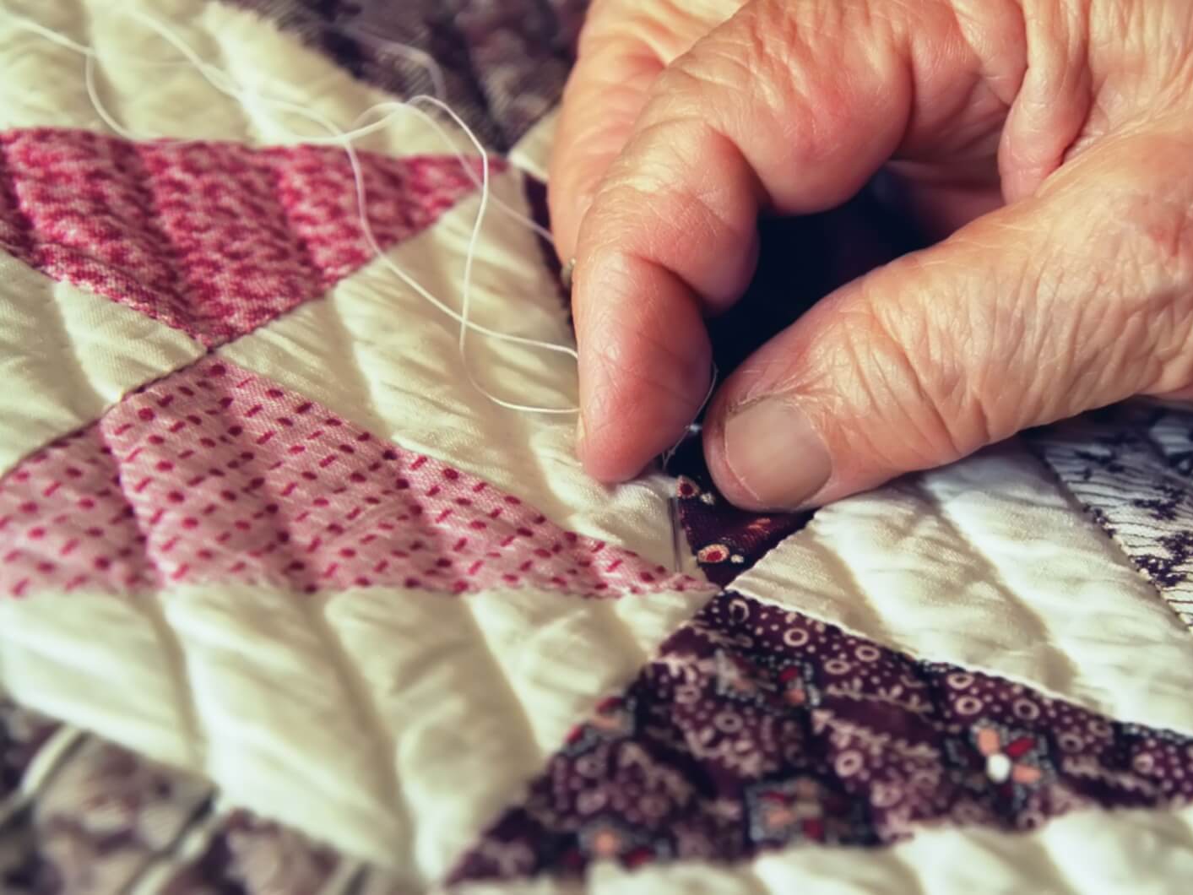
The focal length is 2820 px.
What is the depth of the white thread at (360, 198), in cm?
35.8
